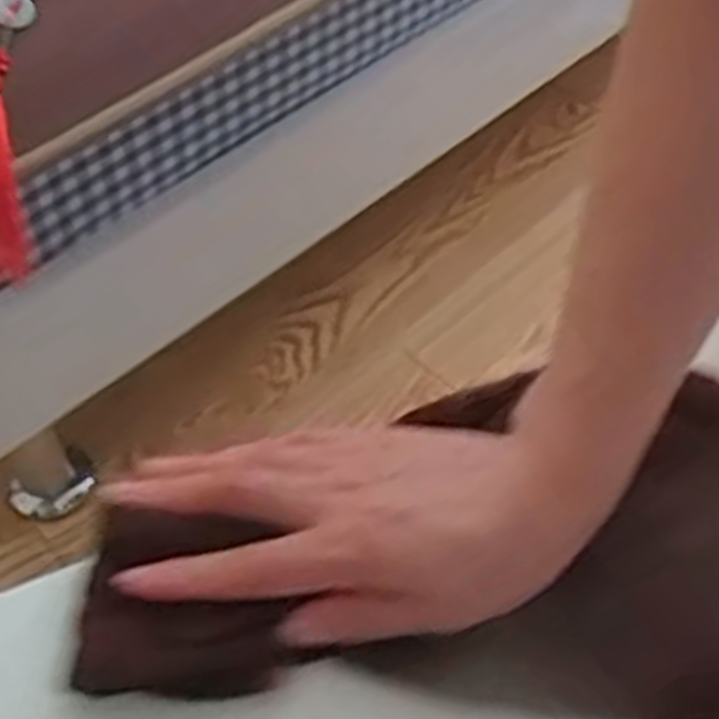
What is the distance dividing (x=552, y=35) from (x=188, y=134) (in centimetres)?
45.2

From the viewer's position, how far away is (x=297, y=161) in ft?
3.00

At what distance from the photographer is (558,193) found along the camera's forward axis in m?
1.22

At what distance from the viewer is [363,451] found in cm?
44.0

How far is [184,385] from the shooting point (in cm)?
107.2

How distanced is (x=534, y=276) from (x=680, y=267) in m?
0.76

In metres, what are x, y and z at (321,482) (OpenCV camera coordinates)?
(-0.015, 0.048, 0.427)

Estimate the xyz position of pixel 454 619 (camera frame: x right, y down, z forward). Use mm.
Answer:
(35, 97, 412)

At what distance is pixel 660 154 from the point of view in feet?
1.23

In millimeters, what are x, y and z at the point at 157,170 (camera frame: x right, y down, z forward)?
(-151, -141, 808)

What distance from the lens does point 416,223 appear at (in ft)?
3.99

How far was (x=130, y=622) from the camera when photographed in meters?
0.41

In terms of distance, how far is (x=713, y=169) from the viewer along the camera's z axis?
375 millimetres

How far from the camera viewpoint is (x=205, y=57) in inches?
27.85

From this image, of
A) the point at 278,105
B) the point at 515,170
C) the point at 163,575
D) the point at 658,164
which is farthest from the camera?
the point at 515,170

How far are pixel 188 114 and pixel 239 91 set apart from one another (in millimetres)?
48

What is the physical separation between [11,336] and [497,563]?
1.596ft

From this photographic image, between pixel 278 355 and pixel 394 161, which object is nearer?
pixel 394 161

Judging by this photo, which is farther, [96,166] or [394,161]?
[394,161]

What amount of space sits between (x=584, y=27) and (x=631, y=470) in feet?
2.62

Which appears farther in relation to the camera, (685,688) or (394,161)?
(394,161)

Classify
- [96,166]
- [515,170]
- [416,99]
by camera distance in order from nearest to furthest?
[96,166] < [416,99] < [515,170]

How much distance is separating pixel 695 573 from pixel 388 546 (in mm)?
123
